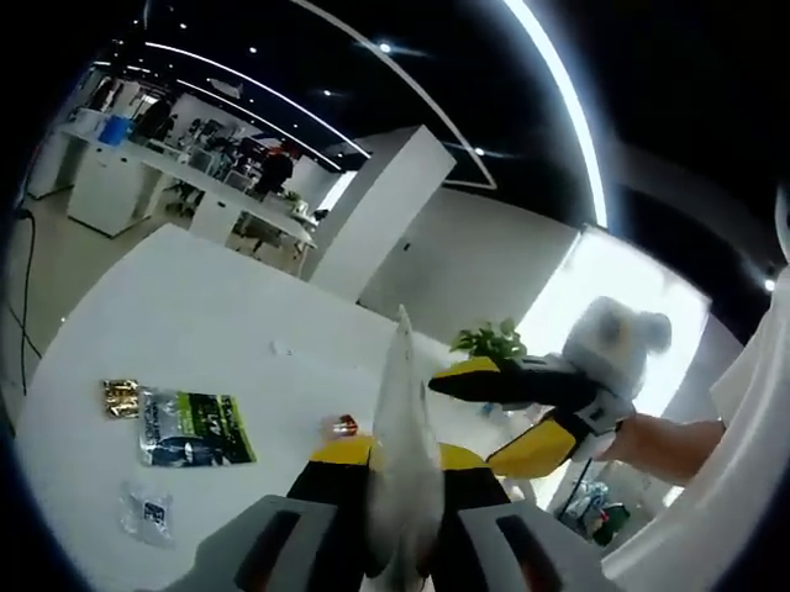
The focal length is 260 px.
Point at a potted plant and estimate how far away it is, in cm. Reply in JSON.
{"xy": [484, 341], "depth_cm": 108.3}
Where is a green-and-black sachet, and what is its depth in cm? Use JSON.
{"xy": [195, 428], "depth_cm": 23.7}
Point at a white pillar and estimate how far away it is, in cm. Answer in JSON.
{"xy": [377, 210], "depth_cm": 268.3}
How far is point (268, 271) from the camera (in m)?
0.900
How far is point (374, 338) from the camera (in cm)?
100.5
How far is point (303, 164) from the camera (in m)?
4.930
